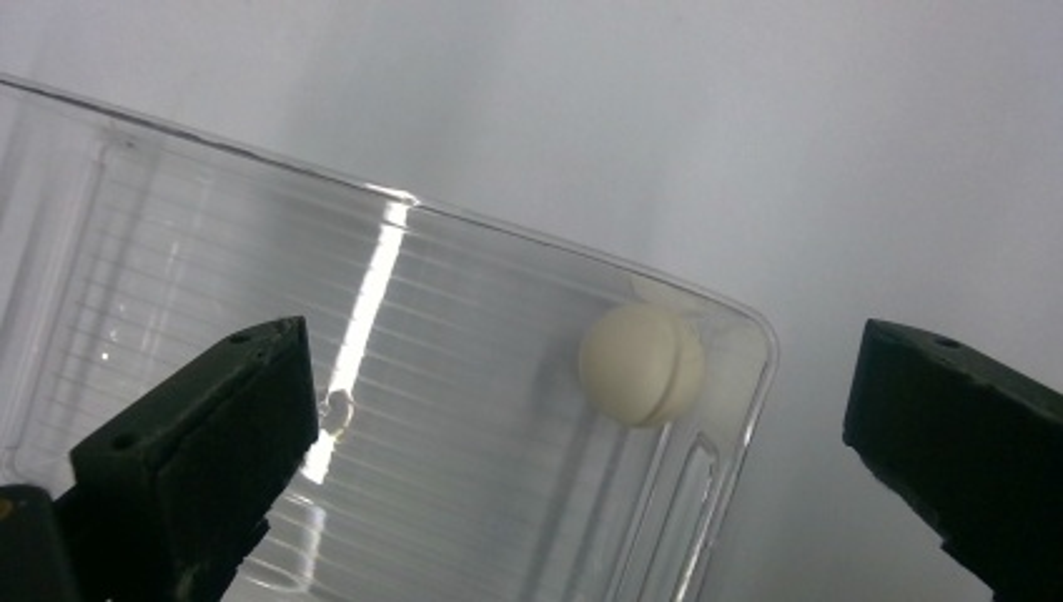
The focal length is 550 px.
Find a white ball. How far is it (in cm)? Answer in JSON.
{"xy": [640, 352], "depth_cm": 16.5}
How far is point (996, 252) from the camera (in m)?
0.196
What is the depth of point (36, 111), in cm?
22.9
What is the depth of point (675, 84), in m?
0.206
